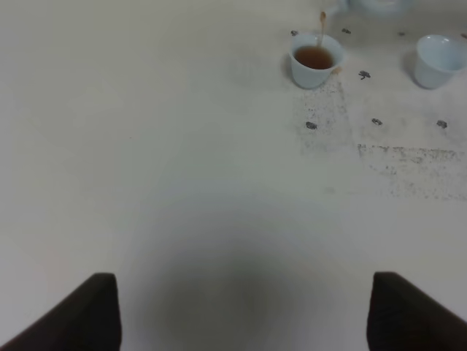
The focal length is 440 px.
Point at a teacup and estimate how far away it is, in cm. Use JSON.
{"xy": [435, 61], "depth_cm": 49.8}
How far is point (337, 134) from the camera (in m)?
0.447
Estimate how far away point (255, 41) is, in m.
0.519
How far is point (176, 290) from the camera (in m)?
0.339
